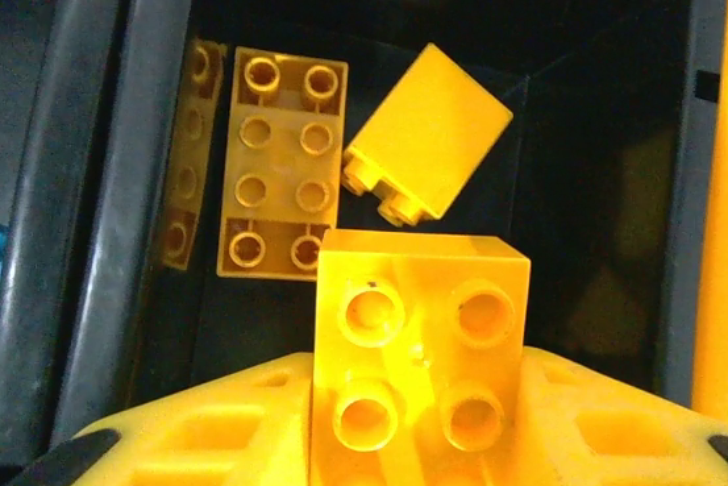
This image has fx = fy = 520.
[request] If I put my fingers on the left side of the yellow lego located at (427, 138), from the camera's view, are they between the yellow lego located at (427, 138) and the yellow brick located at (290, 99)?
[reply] Yes.
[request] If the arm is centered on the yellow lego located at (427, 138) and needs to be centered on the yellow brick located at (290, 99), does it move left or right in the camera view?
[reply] Left.
